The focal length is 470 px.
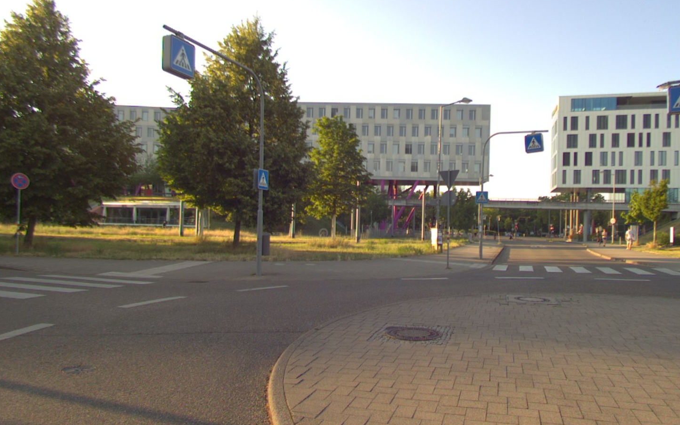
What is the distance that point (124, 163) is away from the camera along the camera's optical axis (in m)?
22.8

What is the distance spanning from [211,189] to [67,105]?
6913 mm

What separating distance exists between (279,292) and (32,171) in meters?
14.2

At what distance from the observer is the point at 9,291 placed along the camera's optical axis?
10.9 metres

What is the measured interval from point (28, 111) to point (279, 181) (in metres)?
10.5

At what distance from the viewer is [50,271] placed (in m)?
15.7

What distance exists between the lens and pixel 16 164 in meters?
19.8

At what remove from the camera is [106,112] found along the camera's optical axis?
22680mm

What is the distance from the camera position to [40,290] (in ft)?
36.5

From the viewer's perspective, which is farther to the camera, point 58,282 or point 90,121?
point 90,121

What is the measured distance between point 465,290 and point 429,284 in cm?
159

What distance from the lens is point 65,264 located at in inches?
670

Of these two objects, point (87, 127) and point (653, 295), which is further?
point (87, 127)

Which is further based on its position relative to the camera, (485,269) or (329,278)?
(485,269)

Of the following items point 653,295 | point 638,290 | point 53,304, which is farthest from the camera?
point 638,290

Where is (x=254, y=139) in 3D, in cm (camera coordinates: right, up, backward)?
(-412, 347, -2329)

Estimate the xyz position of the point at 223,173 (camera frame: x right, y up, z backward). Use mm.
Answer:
(-5109, 1672, -21197)

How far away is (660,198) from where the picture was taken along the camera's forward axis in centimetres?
3565

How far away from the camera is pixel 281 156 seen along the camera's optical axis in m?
20.5

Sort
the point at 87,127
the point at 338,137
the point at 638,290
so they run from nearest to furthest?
the point at 638,290
the point at 87,127
the point at 338,137

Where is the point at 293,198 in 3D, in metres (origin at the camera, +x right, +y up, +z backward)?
(-2.00, 0.59, -20.93)

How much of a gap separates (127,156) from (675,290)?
22.2 metres

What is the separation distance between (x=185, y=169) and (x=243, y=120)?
327 cm
